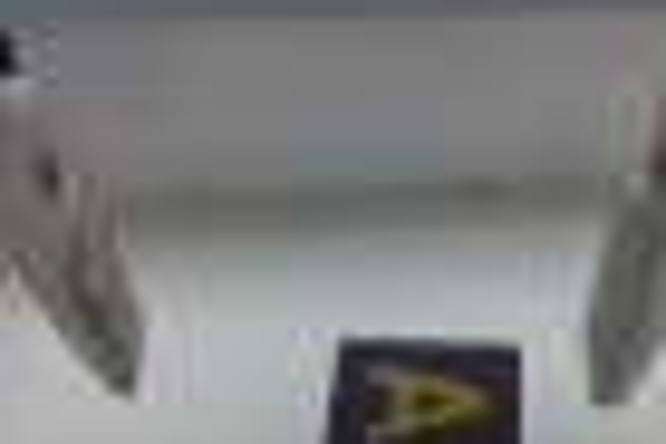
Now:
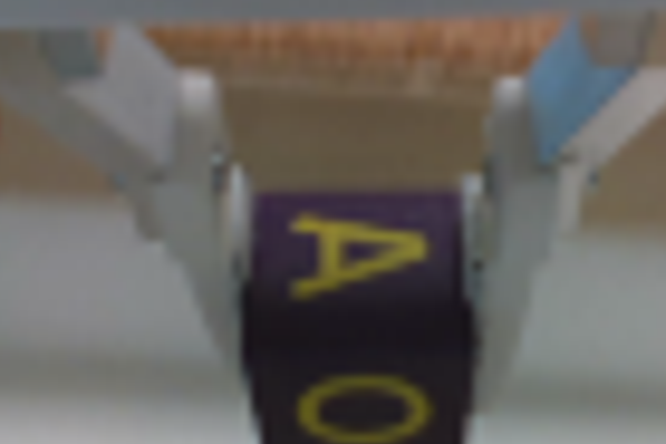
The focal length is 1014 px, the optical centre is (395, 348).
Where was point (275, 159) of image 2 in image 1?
out of view
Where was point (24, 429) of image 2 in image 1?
[168, 267]
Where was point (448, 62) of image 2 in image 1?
out of view
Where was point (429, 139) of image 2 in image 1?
out of view
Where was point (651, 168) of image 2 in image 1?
out of view
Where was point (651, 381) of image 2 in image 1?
out of view
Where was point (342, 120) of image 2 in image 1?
out of view
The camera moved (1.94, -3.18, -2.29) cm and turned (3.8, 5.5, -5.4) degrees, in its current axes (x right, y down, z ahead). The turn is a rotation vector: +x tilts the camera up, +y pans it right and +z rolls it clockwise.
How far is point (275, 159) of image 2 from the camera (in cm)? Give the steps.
Match in image 1: out of view, so can't triangulate
Depth by eye ≈ 22.1 cm
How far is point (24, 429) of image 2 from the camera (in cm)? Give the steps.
Match in image 1: (168, 267)
Lens distortion: small
Corrected for the turn = (168, 267) rotated by (-3.8, -5.5, 5.4) degrees = (70, 307)
Shift in y = 307 − 429 = -122 px
Pixels from centre = 307 − 348 = -41 px
Depth = (focal length × move down − pixels from centre × move ahead) ÷ shift = (1014 × (-3.18) − (-41) × (-2.29)) ÷ (-122) = (-3224.52 − 93.89) ÷ (-122) = -3318.41 ÷ (-122) = 27.2 cm
